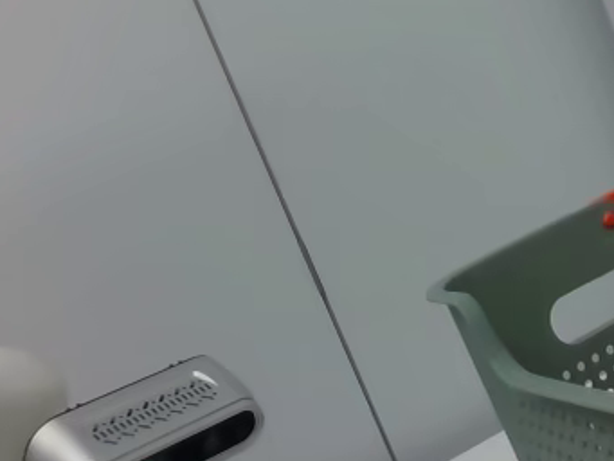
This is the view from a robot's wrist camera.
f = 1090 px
The surface at (x=182, y=289) sits 88.6 cm from the camera.
The estimated depth of the surface at (x=539, y=216) from the camera is 96.2 cm.
The depth of the surface at (x=402, y=328) is 93.5 cm.
The distance between the lens and the surface at (x=496, y=153) is 95.1 cm.
The vector from the surface at (x=182, y=289) to the surface at (x=402, y=328) has a length of 19.1 cm.
From the lens, the surface at (x=146, y=71) is about 87.5 cm away.
The surface at (x=485, y=103) has a depth from the camera of 94.7 cm.
The distance between the lens and the surface at (x=305, y=121) is 90.9 cm.
